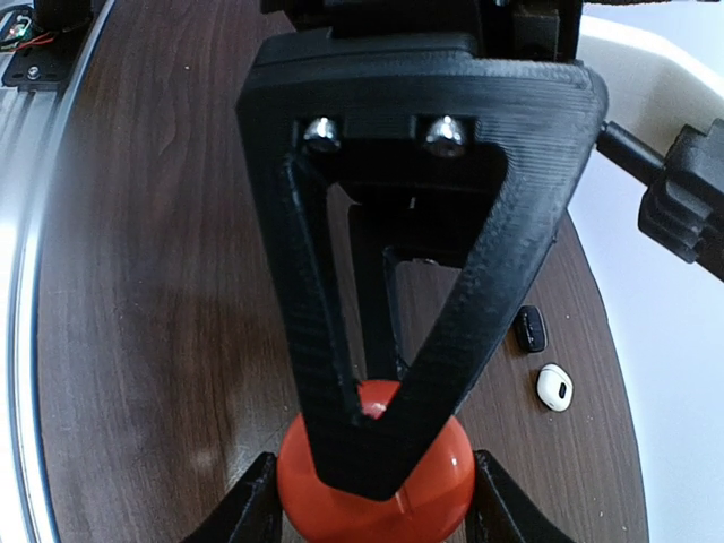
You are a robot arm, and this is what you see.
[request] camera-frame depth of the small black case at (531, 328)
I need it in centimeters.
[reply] Seen from the camera, the small black case at (531, 328) lies at a depth of 38 centimeters.
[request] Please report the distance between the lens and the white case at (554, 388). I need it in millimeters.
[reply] The white case at (554, 388) lies at roughly 368 millimeters from the camera.
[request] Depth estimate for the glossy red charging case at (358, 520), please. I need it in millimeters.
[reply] Relative to the camera, the glossy red charging case at (358, 520) sits at a depth of 73 millimeters.
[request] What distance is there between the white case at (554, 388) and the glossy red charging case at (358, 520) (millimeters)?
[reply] The real-world distance between the white case at (554, 388) and the glossy red charging case at (358, 520) is approximately 367 millimeters.
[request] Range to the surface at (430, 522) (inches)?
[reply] The estimated depth of the surface at (430, 522) from the camera is 3 inches.
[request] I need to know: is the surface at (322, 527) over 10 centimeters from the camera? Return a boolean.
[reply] False
